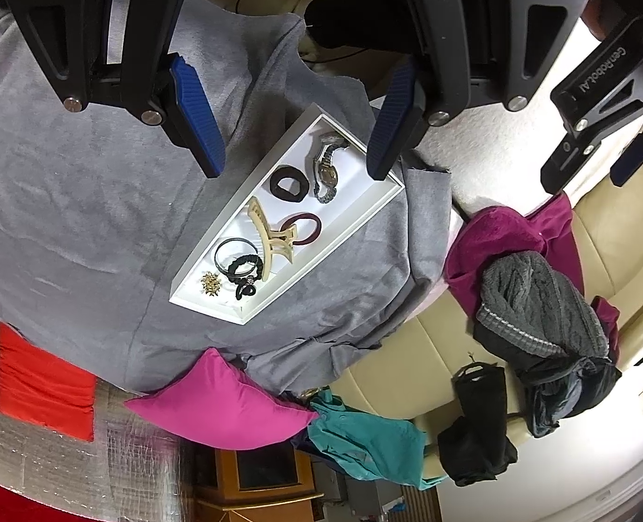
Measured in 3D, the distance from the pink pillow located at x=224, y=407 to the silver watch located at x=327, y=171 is 0.546 metres.
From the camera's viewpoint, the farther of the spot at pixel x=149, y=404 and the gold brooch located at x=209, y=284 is the spot at pixel x=149, y=404.
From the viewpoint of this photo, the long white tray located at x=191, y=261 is 0.358 metres away.
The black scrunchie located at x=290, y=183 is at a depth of 0.325 metres.
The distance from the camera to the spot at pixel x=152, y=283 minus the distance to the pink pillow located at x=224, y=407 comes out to -0.138 metres.
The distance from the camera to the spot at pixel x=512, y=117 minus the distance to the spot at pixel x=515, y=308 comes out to -0.171 metres.
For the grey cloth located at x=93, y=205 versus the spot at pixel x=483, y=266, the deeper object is the spot at pixel x=483, y=266.
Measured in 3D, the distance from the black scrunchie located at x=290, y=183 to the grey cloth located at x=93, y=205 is 0.262 metres.
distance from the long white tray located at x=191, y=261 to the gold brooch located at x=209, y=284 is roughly 0.069 metres
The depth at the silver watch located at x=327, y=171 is 0.310 metres.
